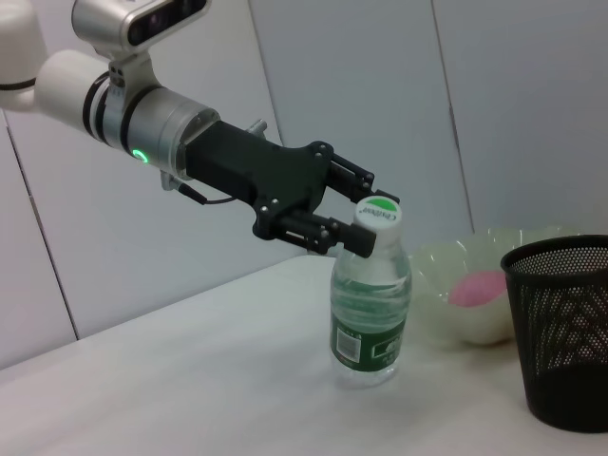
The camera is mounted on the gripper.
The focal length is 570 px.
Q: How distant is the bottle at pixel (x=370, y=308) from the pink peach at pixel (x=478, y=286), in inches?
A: 5.0 inches
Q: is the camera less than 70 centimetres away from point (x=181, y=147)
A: Yes
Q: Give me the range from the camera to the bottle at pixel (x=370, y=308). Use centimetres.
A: 41.3 centimetres
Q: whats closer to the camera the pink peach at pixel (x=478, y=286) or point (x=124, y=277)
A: The pink peach at pixel (x=478, y=286)
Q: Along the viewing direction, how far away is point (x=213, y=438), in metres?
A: 0.454 metres
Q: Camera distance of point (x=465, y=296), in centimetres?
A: 48.8 centimetres
